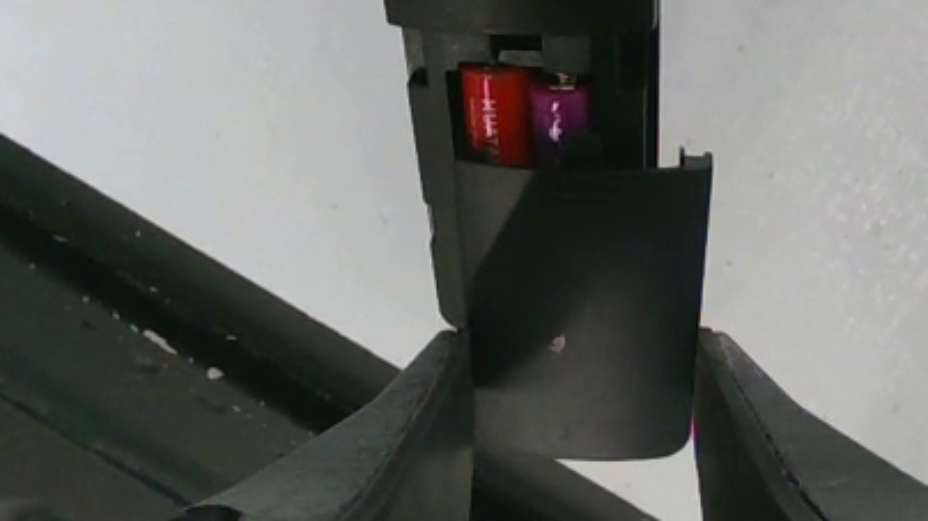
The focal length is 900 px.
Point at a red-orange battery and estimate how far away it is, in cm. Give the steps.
Location: (495, 90)
Edges: (496, 65), (496, 164)
Size in pixels = 164 − 65 = 99 px
True size ≈ 1.5 cm
Depth = focal length × true size / size in pixels = 900 × 1.5 / 99 = 13.6 cm
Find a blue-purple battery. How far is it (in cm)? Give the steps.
Location: (561, 102)
Edges: (559, 79), (559, 164)
Size in pixels = 164 − 79 = 85 px
True size ≈ 1.3 cm
Depth = focal length × true size / size in pixels = 900 × 1.3 / 85 = 13.8 cm
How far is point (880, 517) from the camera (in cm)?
7.3
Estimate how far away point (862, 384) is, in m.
0.31
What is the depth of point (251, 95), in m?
0.32
